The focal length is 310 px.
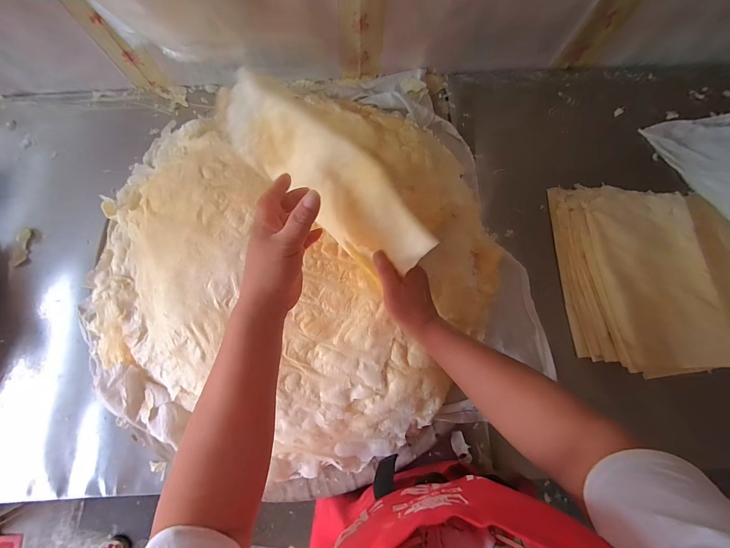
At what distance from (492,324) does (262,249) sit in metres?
0.420

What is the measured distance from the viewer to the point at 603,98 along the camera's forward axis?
0.660 meters

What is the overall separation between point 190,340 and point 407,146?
503mm

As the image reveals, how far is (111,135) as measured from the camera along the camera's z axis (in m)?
0.655

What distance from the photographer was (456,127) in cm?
65.5

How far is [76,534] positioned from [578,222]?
203.3 cm

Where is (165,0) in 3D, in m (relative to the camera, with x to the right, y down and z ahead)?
(-0.278, -0.379, 0.432)

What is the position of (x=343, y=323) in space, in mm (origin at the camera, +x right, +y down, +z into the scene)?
(-35, 79, 502)

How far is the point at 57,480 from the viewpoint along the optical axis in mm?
548

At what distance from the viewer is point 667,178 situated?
62.7cm

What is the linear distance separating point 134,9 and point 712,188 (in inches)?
39.89

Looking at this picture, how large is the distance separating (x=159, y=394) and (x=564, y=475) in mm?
581

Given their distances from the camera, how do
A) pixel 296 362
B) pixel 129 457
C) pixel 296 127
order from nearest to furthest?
pixel 296 127, pixel 296 362, pixel 129 457

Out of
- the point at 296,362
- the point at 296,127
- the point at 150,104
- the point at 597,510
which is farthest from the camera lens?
the point at 150,104

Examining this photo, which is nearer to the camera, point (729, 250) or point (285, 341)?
point (285, 341)

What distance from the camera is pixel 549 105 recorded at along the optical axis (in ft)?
2.168

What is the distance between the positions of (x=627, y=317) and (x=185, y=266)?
73.1 centimetres

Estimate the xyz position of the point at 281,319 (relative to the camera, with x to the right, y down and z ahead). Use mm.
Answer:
(-88, 48, 328)

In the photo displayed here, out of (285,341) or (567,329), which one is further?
(567,329)

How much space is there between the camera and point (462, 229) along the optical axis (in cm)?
55.7

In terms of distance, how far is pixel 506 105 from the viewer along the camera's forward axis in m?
0.661

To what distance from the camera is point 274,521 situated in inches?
47.85

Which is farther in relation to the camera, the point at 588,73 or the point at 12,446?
the point at 588,73
